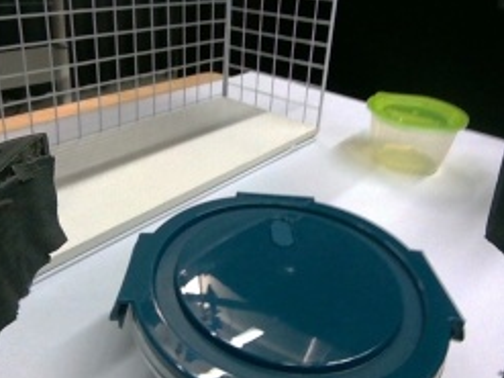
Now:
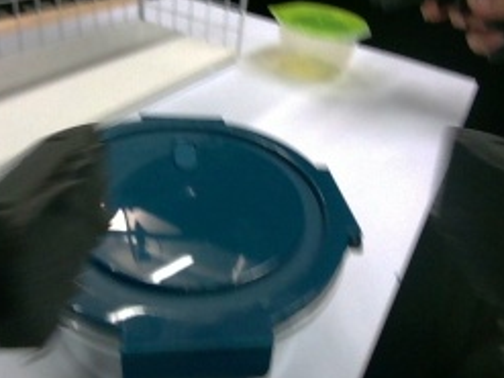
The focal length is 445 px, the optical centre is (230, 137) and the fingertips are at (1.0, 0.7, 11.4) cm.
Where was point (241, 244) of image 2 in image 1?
[341, 325]
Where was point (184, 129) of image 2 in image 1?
[280, 207]
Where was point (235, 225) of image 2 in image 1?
[334, 305]
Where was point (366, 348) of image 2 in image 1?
out of view
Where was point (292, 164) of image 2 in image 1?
[389, 248]
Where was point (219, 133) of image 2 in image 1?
[315, 213]
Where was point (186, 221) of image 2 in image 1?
[285, 296]
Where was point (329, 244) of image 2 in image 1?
[430, 333]
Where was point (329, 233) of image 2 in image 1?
[429, 322]
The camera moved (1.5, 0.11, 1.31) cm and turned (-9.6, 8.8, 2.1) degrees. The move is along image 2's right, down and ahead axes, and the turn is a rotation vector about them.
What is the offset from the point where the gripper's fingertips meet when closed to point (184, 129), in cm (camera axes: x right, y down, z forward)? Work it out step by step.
Match in image 1: (280, 207)
Lens distortion: small
With the camera's turn undone = (280, 207) rotated by (9.6, -8.8, -2.1) degrees = (212, 131)
Parallax in x = 212 - 184 = 28 px
Pixels from centre = 212 - 230 = -18 px
Depth = (focal length * move right - pixels from centre * move ahead) / parallax = (445 * 1.5 - (-18) * 1.31) / 28 = (667.5 - (-23.58)) / 28 = 691.08 / 28 = 24.7 cm
Right of the camera = (x - centre x) * depth / focal length = (184 - 230) * 24.7 / 445 = -2.6 cm
Down from the camera = (y - centre y) * depth / focal length = (129 - 137) * 24.7 / 445 = -0.4 cm
From the fingertips = (right, down, depth) - fingertips = (-2.6, -0.4, 24.7) - (1.0, 0.7, 11.4) = (-3.6, -1.1, 13.3) cm
Between the fingers? no
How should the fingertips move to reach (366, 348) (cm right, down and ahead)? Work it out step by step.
Match in image 1: out of view, so can't triangulate
Depth ≈ 22.5 cm
Right of the camera = (x - centre x) * depth / focal length = (366 - 230) * 22.5 / 445 = 6.9 cm
Down from the camera = (y - centre y) * depth / focal length = (348 - 137) * 22.5 / 445 = 10.7 cm
From the fingertips = (right, down, depth) - fingertips = (6.9, 10.7, 22.5) - (1.0, 0.7, 11.4) = (5.9, 10.0, 11.1) cm
Between the fingers? no
